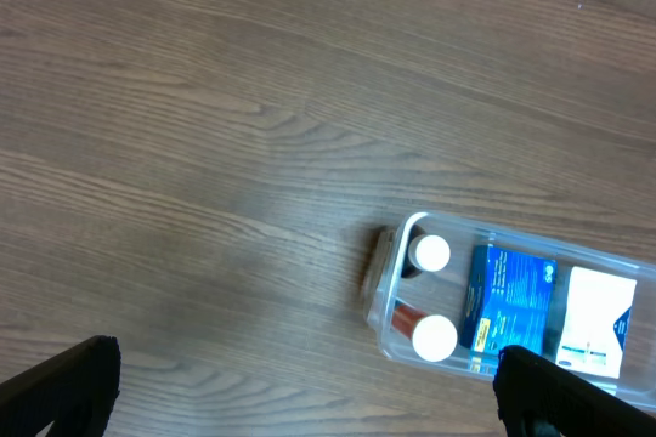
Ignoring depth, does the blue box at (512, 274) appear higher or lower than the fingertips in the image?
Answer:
higher
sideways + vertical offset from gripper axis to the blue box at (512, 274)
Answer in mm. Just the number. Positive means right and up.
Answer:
216, -162
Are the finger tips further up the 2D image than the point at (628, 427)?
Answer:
yes
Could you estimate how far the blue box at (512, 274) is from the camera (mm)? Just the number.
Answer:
414
